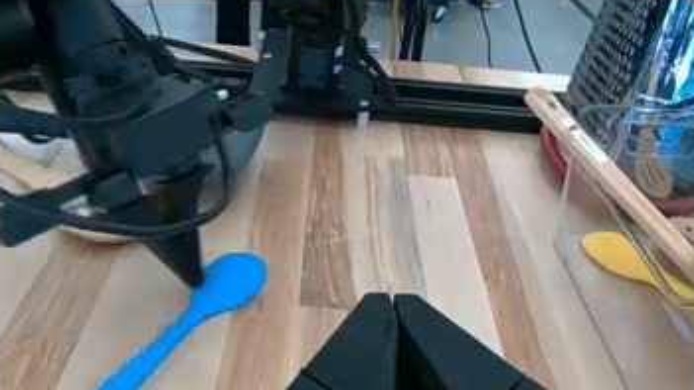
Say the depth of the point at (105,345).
I'd say 0.38 metres.
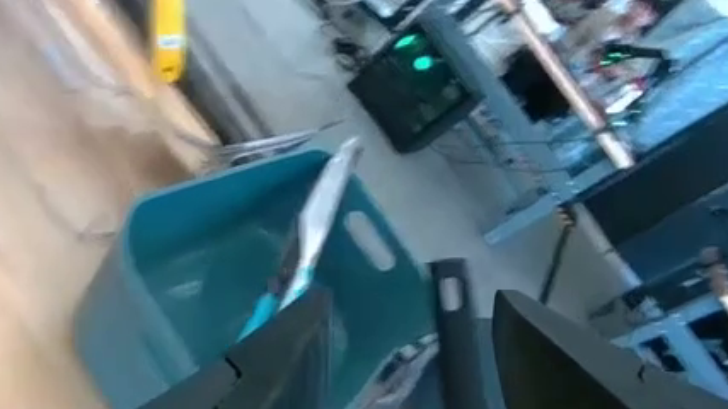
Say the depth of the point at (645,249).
I'd say 4.11 metres.
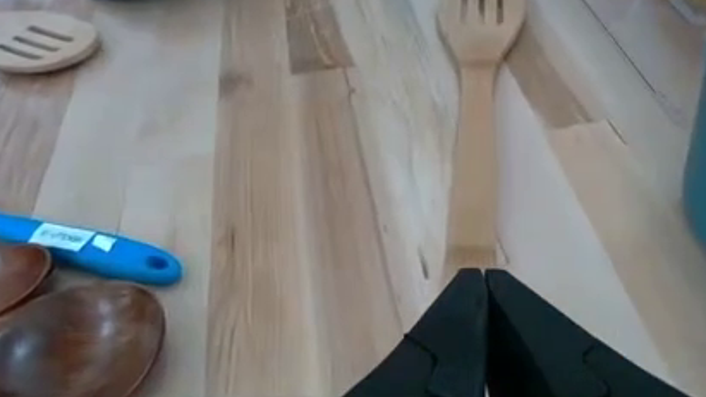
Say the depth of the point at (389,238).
I'd say 0.26 metres.
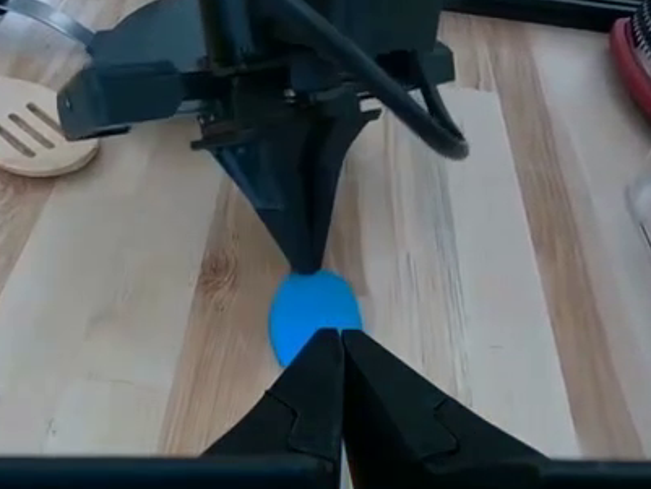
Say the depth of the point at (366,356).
I'd say 0.09 metres.
